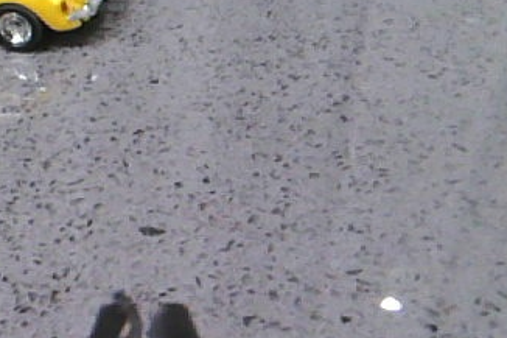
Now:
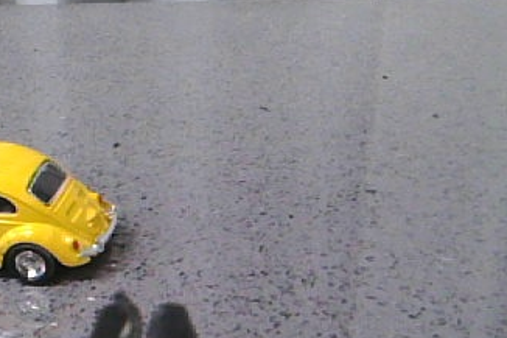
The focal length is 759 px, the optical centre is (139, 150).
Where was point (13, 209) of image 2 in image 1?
out of view
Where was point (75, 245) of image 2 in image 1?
[63, 6]
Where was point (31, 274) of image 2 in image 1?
[17, 40]
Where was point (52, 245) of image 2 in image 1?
[38, 6]
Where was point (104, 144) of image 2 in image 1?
out of view
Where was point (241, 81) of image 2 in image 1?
out of view
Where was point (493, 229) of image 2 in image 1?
out of view
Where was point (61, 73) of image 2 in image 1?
out of view
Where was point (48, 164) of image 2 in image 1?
out of view
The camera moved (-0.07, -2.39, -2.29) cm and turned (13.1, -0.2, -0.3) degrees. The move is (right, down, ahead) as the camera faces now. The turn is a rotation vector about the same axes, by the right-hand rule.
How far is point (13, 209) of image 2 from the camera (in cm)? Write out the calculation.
Same point in image 1: out of view, so can't triangulate
Estimated depth: about 27.7 cm
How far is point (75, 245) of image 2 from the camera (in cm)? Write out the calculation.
Same point in image 1: (63, 6)
Lens distortion: small
Without the rotation = (63, 6) rotated by (-13.1, 0.2, 0.3) degrees = (67, 181)
Parallax in y = 181 - 245 = -64 px
Pixels from centre = 181 - 150 = 31 px
Depth = (focal length * move down - pixels from centre * move ahead) / parallax = (759 * (-2.39) - 31 * (-2.29)) / (-64) = (-1814.01 - (-70.99)) / (-64) = -1743.02 / (-64) = 27.2 cm
